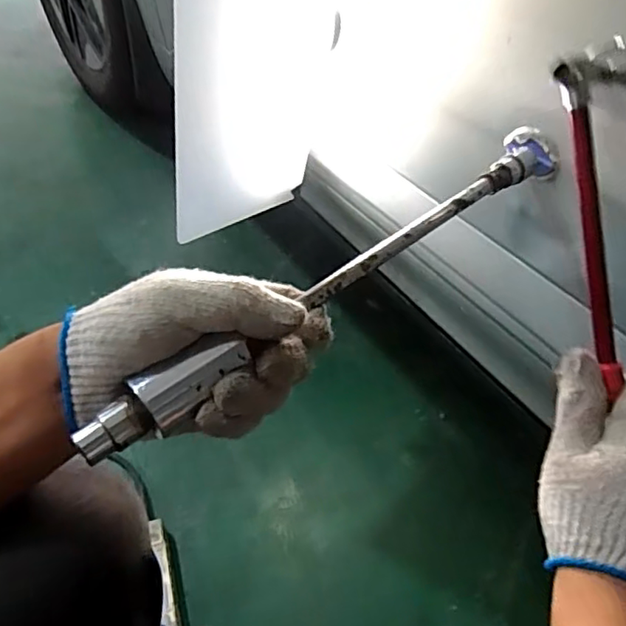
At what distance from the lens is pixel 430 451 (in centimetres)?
89.8

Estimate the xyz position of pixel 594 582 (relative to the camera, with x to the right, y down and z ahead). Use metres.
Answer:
(0.156, 0.149, 0.326)

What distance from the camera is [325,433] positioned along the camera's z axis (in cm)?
93.4

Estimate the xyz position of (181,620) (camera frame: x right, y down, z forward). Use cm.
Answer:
(-16.3, 38.2, 73.4)

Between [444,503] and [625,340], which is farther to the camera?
[444,503]

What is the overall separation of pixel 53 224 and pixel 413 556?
996 mm

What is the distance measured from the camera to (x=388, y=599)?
76.9 centimetres

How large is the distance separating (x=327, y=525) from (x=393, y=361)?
30.5cm

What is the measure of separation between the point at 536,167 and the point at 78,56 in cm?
139.7

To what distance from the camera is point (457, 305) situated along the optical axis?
652 millimetres

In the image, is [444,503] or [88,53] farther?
[88,53]

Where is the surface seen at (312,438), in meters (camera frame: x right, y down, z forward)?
(-0.001, 0.197, 0.930)

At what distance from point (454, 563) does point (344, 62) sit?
0.660 meters

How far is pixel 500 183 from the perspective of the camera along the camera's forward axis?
43.9 centimetres

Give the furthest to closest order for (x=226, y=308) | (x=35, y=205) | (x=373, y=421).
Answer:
(x=35, y=205)
(x=373, y=421)
(x=226, y=308)

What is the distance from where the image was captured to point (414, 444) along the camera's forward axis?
35.78 inches

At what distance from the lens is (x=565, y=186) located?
450 millimetres

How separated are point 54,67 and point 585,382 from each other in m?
1.817

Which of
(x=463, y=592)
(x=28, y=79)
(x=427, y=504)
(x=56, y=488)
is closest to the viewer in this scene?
(x=56, y=488)

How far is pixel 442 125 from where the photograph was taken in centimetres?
64.6

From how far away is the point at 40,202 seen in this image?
1.340 m

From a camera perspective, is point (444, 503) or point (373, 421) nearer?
point (444, 503)

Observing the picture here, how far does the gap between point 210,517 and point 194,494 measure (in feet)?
0.143
